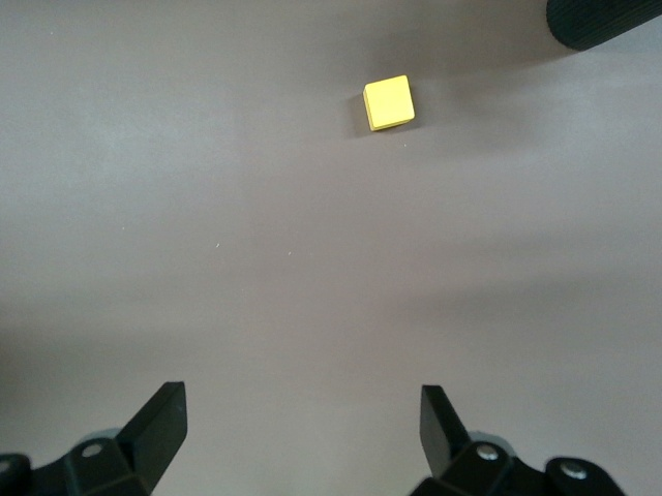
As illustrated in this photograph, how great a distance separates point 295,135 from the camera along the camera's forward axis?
20.53 inches

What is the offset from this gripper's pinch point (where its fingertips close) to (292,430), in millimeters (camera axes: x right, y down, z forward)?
(-52, 213, 438)

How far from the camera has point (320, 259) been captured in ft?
1.809

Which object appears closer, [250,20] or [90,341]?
[250,20]

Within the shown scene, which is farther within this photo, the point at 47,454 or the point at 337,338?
the point at 47,454

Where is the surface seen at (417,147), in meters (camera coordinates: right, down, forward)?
(0.110, -0.134, 0.523)

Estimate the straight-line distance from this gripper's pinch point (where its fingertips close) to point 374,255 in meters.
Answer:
0.395

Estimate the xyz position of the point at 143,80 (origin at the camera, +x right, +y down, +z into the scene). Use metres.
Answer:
(-0.244, -0.218, 0.509)

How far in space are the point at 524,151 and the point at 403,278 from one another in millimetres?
231

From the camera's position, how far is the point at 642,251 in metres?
0.546

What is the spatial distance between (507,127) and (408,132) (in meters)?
0.129

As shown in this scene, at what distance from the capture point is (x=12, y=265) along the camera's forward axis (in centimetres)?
55.6

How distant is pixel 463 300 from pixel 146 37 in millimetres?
542

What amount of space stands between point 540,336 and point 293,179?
41.4cm

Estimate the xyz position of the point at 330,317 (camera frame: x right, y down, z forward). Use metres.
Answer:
(-0.004, 0.096, 0.567)

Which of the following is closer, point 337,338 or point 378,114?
point 378,114

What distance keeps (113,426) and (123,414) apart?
0.086 feet

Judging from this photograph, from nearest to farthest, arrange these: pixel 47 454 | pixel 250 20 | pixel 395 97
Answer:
pixel 395 97
pixel 250 20
pixel 47 454

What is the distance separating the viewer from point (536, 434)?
1.964ft

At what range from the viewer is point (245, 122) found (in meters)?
0.518

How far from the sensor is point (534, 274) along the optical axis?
553 millimetres

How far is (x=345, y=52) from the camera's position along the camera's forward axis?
50.2 centimetres

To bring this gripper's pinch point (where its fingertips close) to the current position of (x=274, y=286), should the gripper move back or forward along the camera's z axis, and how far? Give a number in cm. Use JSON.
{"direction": "forward", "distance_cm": 39.5}

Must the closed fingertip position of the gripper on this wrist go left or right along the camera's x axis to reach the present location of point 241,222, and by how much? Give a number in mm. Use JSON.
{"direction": "left", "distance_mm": 114}

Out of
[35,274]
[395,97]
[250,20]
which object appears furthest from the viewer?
[35,274]

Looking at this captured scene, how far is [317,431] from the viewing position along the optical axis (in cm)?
60.2

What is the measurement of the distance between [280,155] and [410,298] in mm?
263
